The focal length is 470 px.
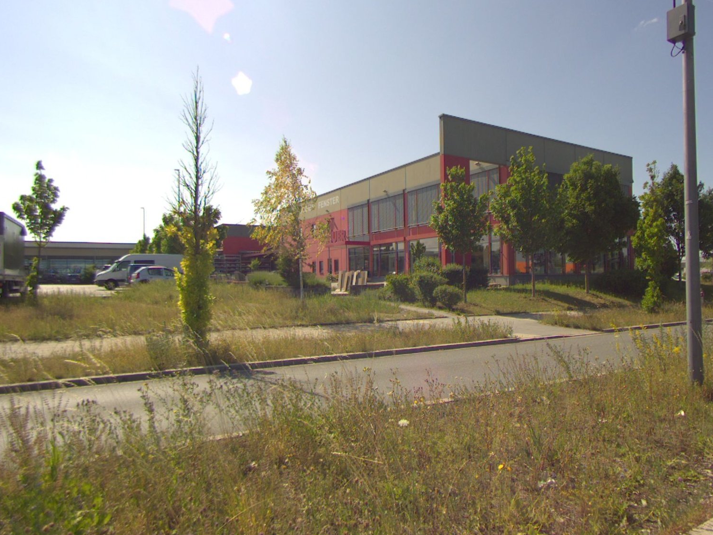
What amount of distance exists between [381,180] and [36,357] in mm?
41975

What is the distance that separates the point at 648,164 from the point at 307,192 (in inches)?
549

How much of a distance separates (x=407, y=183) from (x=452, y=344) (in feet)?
116

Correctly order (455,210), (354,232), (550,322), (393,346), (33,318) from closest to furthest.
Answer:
(393,346), (33,318), (550,322), (455,210), (354,232)

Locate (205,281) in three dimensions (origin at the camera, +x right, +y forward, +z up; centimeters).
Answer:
(-307, 969, -26)

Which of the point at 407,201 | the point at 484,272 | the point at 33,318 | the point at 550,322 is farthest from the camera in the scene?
the point at 407,201

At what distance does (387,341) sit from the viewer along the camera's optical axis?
10507 millimetres

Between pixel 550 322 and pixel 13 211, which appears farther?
pixel 13 211

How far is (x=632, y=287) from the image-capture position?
29.3 meters

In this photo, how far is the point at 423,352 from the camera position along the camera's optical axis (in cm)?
983

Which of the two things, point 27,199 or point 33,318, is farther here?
point 27,199

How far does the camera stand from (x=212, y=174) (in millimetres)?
9813

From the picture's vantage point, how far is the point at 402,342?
10.8 meters

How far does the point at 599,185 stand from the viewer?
25858mm

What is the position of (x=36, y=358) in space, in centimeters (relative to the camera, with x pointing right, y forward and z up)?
(-611, 924, -168)

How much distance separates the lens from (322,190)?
60597 millimetres

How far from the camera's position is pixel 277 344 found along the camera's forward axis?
9841 millimetres

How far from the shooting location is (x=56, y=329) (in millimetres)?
12333

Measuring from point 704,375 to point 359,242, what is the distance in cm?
4830

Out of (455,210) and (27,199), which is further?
(455,210)

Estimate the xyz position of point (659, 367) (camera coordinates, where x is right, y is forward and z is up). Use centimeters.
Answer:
(430, 649, -136)

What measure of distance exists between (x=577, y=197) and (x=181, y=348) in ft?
80.6

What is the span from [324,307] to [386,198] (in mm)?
31231
